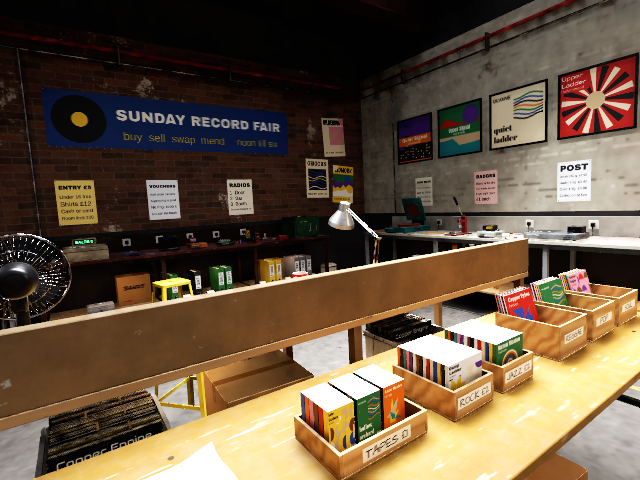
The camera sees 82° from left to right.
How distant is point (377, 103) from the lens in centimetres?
589.0

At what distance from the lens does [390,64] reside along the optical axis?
5588 millimetres

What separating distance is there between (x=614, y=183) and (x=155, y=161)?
4.871 m

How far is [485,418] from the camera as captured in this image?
2.973ft

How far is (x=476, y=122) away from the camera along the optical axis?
452.4 cm

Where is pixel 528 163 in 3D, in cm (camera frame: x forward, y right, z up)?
(406.8, 229.4, 84.2)

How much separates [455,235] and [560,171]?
121.0 cm

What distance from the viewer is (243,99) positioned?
5064mm

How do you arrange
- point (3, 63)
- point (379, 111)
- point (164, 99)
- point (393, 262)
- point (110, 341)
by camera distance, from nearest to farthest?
point (110, 341)
point (393, 262)
point (3, 63)
point (164, 99)
point (379, 111)

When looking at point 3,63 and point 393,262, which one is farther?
point 3,63

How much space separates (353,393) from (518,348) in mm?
575

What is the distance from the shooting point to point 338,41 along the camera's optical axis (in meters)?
5.898

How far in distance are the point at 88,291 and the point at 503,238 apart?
4.528m

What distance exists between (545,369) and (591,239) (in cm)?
283.8

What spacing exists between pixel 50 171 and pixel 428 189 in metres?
4.575

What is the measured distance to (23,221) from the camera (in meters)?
3.812

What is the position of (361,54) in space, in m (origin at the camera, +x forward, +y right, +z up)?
(6.088, 0.683, 3.054)

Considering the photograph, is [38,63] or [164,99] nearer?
[38,63]

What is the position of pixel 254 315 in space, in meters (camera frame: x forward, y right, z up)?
(1.165, -0.206, -0.238)

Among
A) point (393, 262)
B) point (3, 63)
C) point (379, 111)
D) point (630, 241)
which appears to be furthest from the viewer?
point (379, 111)

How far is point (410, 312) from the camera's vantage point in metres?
4.280

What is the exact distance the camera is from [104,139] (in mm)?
4172

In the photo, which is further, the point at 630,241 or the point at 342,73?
the point at 342,73
